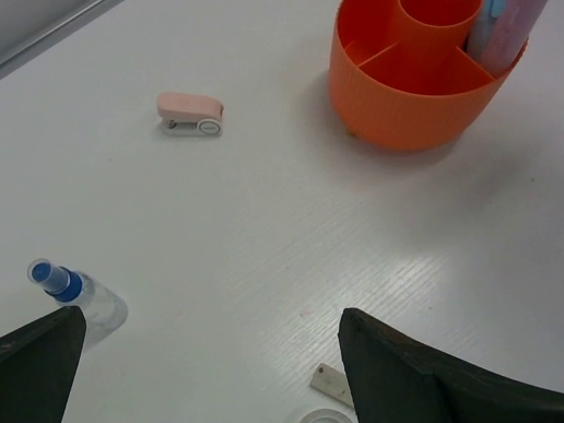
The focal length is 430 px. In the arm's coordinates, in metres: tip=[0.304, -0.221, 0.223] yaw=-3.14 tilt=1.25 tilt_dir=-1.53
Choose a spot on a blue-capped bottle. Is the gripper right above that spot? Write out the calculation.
Blue-capped bottle: pixel (75, 297)
Where the gripper would land: (251, 382)
Error right in the image ≈ -0.118 m
Error up in the image ≈ 0.050 m
Image right, in the arm's axes = (cos(yaw), sin(yaw)) = (cos(-3.14), sin(-3.14)) = (-1.000, -0.002)
Image up, in the arm's axes = (-sin(yaw), cos(yaw)) = (0.002, -1.000)
Move = error right × image right + error up × image up = -0.118 × (-1.000, -0.002) + 0.050 × (0.002, -1.000) = (0.118, -0.050) m
Target = tip + move = (0.304, -0.221) + (0.118, -0.050) = (0.422, -0.271) m
Length of the move = √(0.118² + (-0.050)²) = 0.128 m
Lined up (within 0.02 m)? 0.128 ≥ 0.02, so no
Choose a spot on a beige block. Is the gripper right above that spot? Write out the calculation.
Beige block: pixel (331, 384)
Where the gripper would land: (251, 382)
Error right in the image ≈ 0.065 m
Error up in the image ≈ -0.004 m
Image right, in the arm's axes = (cos(yaw), sin(yaw)) = (cos(-3.14), sin(-3.14)) = (-1.000, -0.002)
Image up, in the arm's axes = (-sin(yaw), cos(yaw)) = (0.002, -1.000)
Move = error right × image right + error up × image up = 0.065 × (-1.000, -0.002) + (-0.004) × (0.002, -1.000) = (-0.065, 0.004) m
Target = tip + move = (0.304, -0.221) + (-0.065, 0.004) = (0.239, -0.217) m
Length of the move = √((-0.065)² + 0.004²) = 0.065 m
Lined up (within 0.02 m)? 0.065 ≥ 0.02, so no
